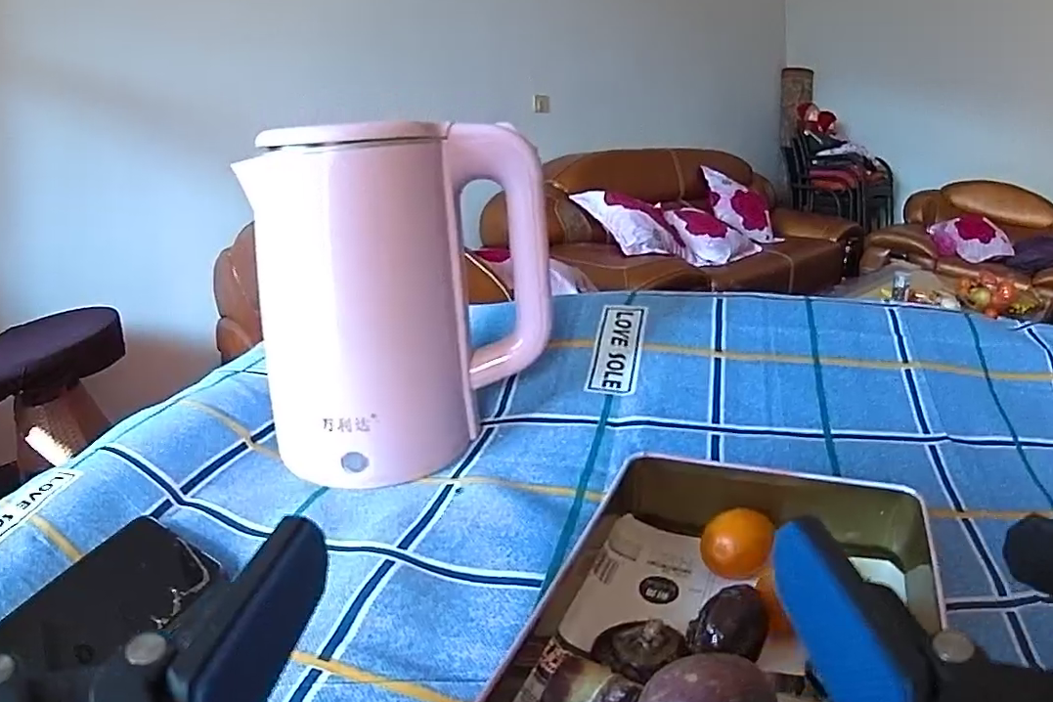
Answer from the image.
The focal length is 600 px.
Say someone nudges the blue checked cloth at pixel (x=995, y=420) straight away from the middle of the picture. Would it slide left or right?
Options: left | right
right
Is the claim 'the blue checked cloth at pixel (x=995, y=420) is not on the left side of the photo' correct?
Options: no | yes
yes
